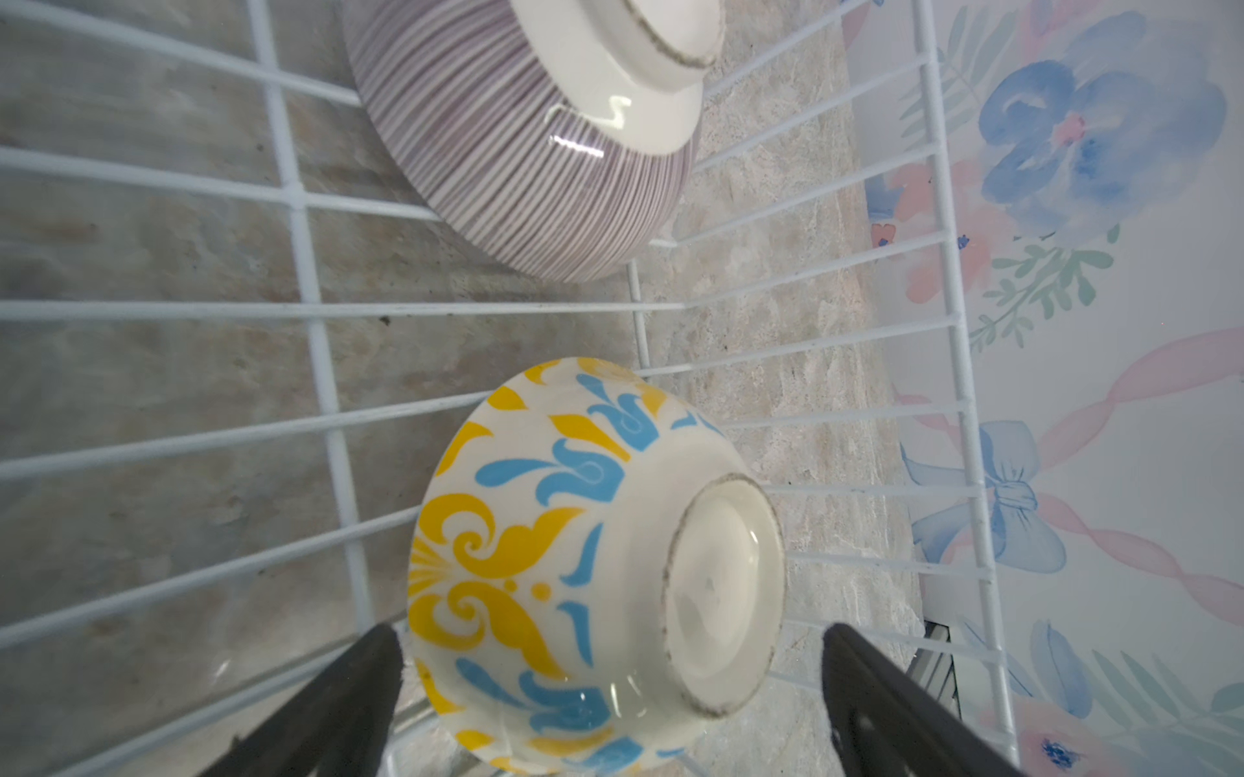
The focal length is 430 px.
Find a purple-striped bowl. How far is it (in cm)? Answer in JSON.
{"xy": [526, 169], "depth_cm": 10.5}
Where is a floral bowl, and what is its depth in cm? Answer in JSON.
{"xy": [539, 571], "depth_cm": 9.8}
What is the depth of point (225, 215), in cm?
11.3
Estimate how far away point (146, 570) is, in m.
0.100
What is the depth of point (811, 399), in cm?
31.8
